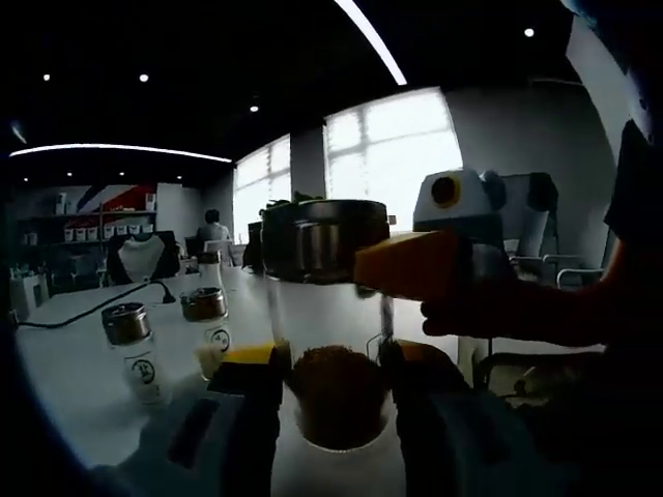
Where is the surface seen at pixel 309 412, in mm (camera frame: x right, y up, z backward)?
(-14, -77, -79)

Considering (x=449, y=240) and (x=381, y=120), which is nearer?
(x=449, y=240)

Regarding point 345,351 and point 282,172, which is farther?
point 282,172

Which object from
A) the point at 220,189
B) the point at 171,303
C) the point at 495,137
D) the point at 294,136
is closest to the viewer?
the point at 171,303

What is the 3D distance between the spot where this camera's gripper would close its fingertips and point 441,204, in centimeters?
12.6

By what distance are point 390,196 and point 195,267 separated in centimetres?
257.6

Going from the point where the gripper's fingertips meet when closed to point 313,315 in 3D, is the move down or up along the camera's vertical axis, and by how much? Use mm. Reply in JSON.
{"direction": "up", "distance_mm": 25}

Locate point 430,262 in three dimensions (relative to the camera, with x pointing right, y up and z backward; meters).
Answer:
(0.030, -0.005, -0.067)

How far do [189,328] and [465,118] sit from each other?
2.745m

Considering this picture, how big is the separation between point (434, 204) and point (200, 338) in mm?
230

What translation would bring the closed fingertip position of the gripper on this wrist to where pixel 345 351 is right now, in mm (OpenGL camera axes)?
(5, 10, 46)

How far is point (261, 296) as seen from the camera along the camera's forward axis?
50.4cm

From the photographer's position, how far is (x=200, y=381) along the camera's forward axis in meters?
0.150

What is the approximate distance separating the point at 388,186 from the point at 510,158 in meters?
1.471

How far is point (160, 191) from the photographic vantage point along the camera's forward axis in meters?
3.577

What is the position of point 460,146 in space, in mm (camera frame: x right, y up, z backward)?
(1309, 1084, -1892)

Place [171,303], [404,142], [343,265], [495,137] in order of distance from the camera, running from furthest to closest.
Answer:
[404,142] > [495,137] > [171,303] > [343,265]

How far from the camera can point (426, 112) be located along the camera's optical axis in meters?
2.072

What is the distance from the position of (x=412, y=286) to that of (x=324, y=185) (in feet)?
9.382

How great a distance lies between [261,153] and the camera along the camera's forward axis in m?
3.558

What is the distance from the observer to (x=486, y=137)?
171.1cm

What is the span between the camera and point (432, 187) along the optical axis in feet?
0.539

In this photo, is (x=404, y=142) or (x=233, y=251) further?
(x=404, y=142)

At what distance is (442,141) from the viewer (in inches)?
79.53

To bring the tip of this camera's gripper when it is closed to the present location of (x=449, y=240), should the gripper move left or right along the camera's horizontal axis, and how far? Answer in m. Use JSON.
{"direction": "right", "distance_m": 0.045}

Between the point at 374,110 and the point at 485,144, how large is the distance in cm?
146.1

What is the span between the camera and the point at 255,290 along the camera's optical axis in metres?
0.578
